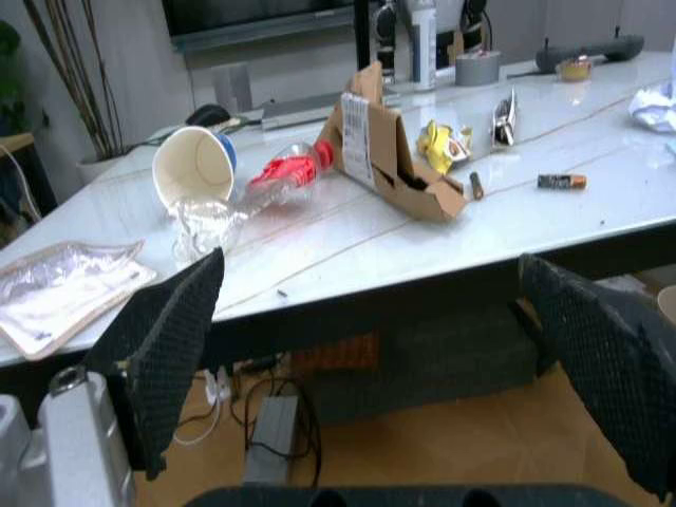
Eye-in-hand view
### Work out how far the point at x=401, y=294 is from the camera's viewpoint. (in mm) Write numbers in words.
Two hundred eighty-two millimetres

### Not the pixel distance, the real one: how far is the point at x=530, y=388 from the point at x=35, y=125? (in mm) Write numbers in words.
Three thousand two hundred three millimetres

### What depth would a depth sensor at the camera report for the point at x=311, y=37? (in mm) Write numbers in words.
Two thousand four hundred four millimetres

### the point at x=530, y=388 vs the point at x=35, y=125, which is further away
The point at x=35, y=125

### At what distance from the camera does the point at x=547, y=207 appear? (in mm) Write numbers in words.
Three hundred thirty-three millimetres

